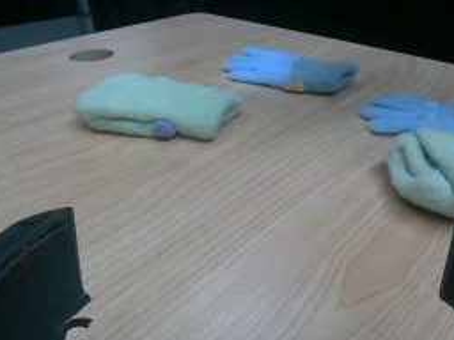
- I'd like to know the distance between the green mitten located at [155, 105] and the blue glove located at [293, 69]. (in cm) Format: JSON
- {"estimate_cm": 15.4}
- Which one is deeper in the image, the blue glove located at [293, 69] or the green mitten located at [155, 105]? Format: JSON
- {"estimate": "blue glove"}
